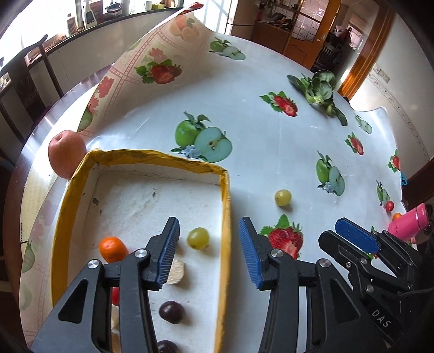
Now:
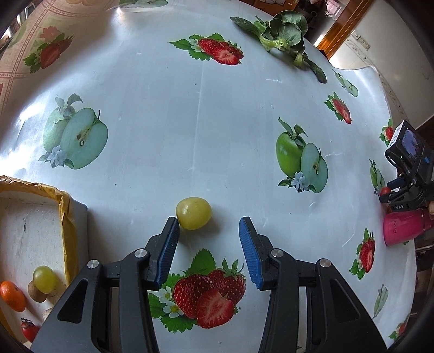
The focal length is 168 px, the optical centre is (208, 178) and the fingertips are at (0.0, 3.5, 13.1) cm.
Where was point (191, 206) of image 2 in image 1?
[283, 193]
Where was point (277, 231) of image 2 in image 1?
[317, 212]
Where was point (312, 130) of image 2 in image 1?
[335, 159]
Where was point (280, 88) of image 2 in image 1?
[318, 132]
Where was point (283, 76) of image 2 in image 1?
[319, 123]
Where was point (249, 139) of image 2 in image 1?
[304, 161]
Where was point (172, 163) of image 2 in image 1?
[268, 169]
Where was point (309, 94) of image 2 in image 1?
[334, 135]
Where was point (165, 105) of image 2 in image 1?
[264, 138]
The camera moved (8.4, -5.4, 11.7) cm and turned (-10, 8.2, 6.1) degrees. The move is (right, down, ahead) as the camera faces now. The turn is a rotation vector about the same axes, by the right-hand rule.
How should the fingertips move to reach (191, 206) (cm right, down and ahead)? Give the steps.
Same point in image 1: (283, 193)
Lens distortion: too large to triangulate
Depth ≈ 11.9 cm
Right of the camera = (x − centre x) × depth ÷ focal length = (191 − 208) × 11.9 ÷ 168 = -1.2 cm
Down from the camera = (y − centre y) × depth ÷ focal length = (206 − 178) × 11.9 ÷ 168 = 2.0 cm
Offset = (right, down, depth) − fingertips = (-1.2, 2.0, 11.9) − (0.0, 3.5, 13.1) = (-1.2, -1.5, -1.2) cm
Would closing now pinch that exact spot? maybe
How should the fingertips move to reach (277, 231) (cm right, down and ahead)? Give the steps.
Same point in image 1: (317, 212)
Lens distortion: large, but it mostly cancels out here
Without the rotation = (317, 212) rotated by (10, -8.2, -6.1) degrees = (286, 171)
Parallax in y = 171 − 231 = -60 px
Pixels from centre = 171 − 178 = -7 px
Depth = (focal length × move down − pixels from centre × move ahead) ÷ parallax = (168 × (-5.4) − (-7) × 11.7) ÷ (-60) = (-907.2 − (-81.9)) ÷ (-60) = -825.3 ÷ (-60) = 13.8 cm
Right of the camera ≈ 6.3 cm
Down from the camera ≈ 4.8 cm
Offset = (right, down, depth) − fingertips = (6.3, 4.8, 13.8) − (0.0, 3.5, 13.1) = (6.3, 1.3, 0.7) cm
Would closing now pinch that exact spot? no
